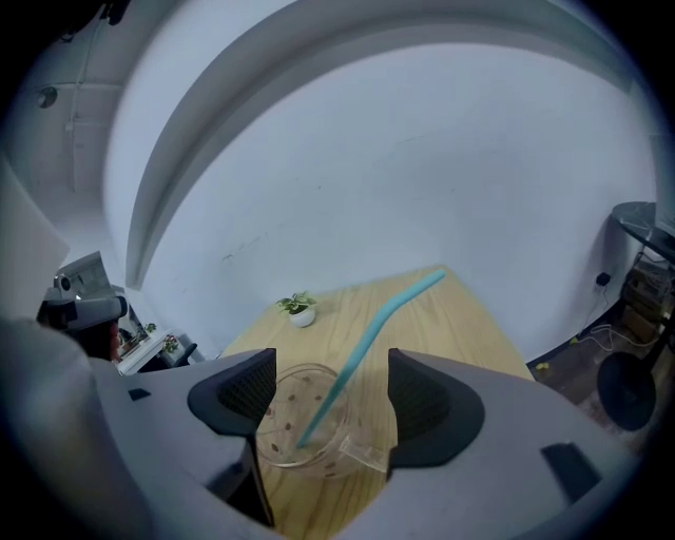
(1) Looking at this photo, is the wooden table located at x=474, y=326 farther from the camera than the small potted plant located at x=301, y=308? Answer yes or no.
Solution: no
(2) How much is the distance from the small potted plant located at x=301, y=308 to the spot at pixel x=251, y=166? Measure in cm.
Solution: around 44.9 centimetres
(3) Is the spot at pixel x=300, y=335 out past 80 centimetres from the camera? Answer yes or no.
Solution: no
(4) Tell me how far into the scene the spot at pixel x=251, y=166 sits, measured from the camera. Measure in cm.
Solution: around 40.5 centimetres
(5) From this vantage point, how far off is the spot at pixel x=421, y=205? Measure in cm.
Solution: around 35.1 centimetres
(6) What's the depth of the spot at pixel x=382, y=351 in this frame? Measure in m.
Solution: around 0.230 metres
